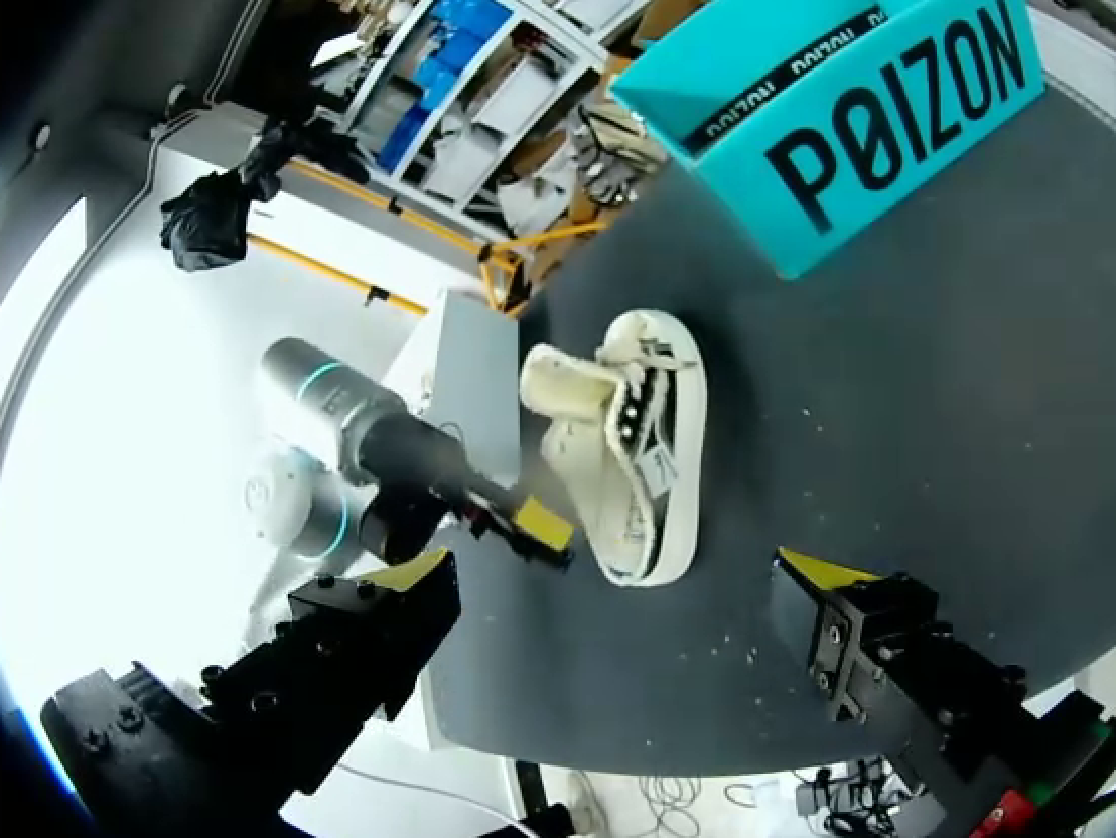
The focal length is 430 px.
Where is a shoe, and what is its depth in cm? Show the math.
Pixel: (653, 446)
Edges: (600, 346), (680, 577)
Span in the image = √((680 - 600)² + (577 - 346)²) = 244 px
True span ≈ 21.1 cm
Depth = focal length · true span / span in the image = 430 · 21.1 / 244 = 37.2 cm
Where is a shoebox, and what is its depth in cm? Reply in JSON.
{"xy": [857, 101], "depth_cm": 20.2}
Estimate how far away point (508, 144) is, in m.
1.860
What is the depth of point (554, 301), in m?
0.637
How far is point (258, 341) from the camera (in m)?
1.356
